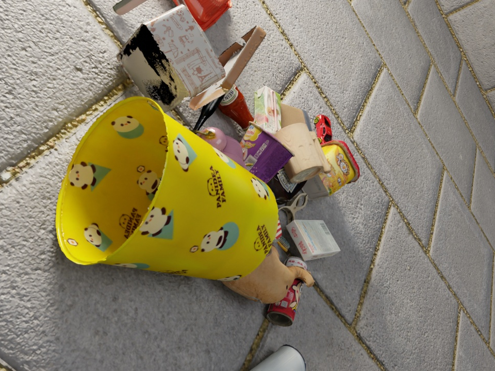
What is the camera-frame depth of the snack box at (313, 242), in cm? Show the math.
Opposite edges: (302, 219), (322, 257)
Actual size parallel to the image plane: about 9.6 cm
Apparent size = sqrt((322 - 302)^2 + (257 - 219)^2) = 43 px
Focal length: about 470 px
Depth = focal length * actual size / apparent size = 470 * 9.6 / 43 = 104.9 cm
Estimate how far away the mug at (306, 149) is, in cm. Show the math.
Opposite edges: (289, 124), (310, 178)
Actual size parallel to the image plane: about 12.6 cm
Apparent size = sqrt((310 - 289)^2 + (178 - 124)^2) = 58 px
Depth = focal length * actual size / apparent size = 470 * 12.6 / 58 = 102.1 cm
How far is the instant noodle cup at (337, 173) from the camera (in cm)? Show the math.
Opposite edges: (302, 189), (354, 159)
Actual size parallel to the image plane: about 14.4 cm
Apparent size = sqrt((354 - 302)^2 + (189 - 159)^2) = 60 px
Depth = focal length * actual size / apparent size = 470 * 14.4 / 60 = 112.8 cm
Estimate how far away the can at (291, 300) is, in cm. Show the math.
Opposite edges: (301, 258), (276, 325)
Actual size parallel to the image plane: about 14.2 cm
Apparent size = sqrt((301 - 276)^2 + (325 - 258)^2) = 72 px
Depth = focal length * actual size / apparent size = 470 * 14.2 / 72 = 92.7 cm
